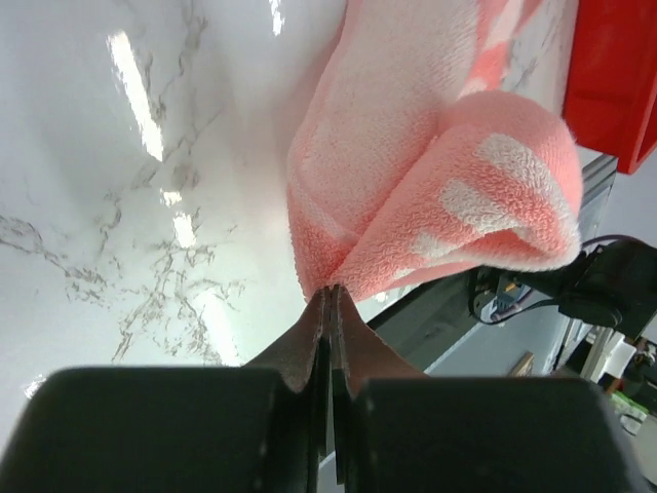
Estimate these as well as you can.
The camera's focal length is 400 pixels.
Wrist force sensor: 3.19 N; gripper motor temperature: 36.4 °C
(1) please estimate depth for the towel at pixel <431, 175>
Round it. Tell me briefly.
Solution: Depth: 13 cm.
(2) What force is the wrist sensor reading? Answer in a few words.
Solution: 3.19 N
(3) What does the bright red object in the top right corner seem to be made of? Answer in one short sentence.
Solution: It seems to be made of plastic.
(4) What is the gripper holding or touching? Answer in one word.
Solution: Towel
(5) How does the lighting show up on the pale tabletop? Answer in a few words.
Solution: Bright, glossy reflections
